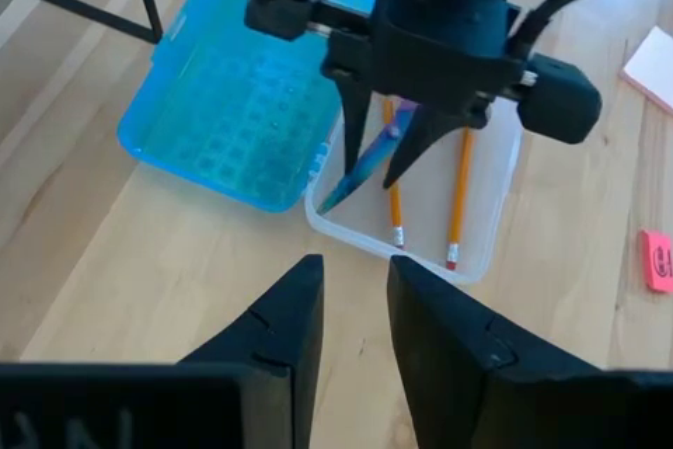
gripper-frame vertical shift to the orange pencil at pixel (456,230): Down 8 cm.
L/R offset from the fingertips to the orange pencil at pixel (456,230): Right 10 cm.
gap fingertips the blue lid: 27 cm.
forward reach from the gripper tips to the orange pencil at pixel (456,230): 22 cm.
